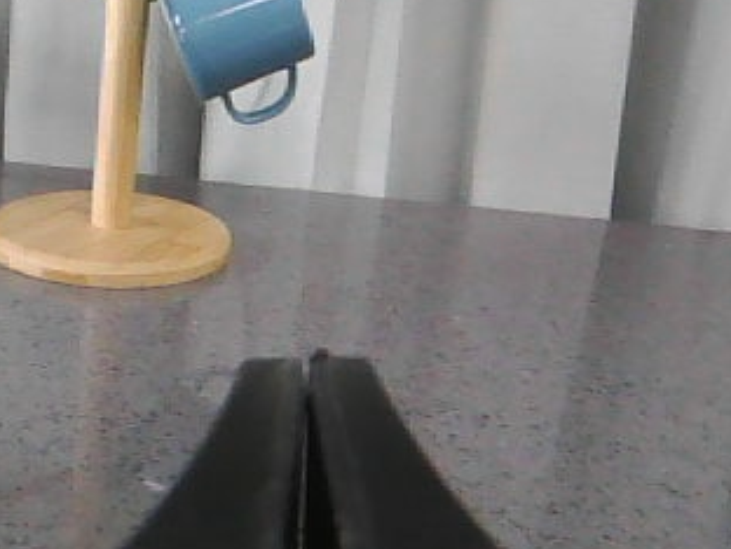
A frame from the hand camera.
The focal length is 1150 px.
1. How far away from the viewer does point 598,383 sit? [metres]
I'd say 0.535 metres.
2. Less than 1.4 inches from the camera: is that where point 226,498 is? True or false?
False
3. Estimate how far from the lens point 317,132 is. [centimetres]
Roughly 76.5 centimetres from the viewpoint.
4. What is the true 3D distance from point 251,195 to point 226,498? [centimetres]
66.9 centimetres or so.
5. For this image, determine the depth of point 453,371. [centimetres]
Looks like 52.8 centimetres.
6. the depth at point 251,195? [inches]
29.5 inches from the camera.
